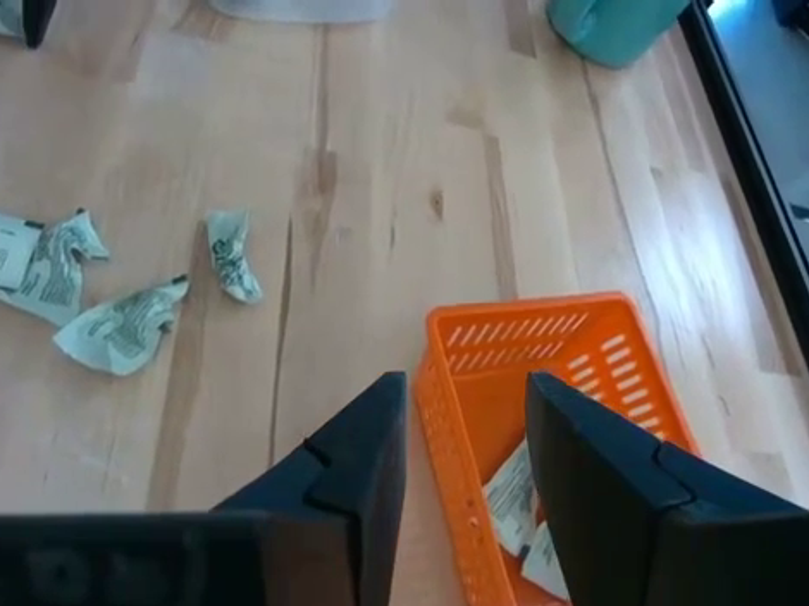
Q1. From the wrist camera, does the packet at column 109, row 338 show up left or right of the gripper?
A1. For the packet at column 109, row 338, it's left.

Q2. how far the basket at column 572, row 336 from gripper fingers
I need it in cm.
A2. Something like 18.7 cm.

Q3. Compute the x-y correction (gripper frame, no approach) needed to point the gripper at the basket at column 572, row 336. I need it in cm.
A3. It's 6.4 cm to the right and 5.8 cm down.

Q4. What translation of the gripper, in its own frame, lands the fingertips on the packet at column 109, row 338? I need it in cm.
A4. In the end effector's own frame, reaching the packet at column 109, row 338 takes a move of 13.8 cm to the left, 3.6 cm down and 11.1 cm forward.

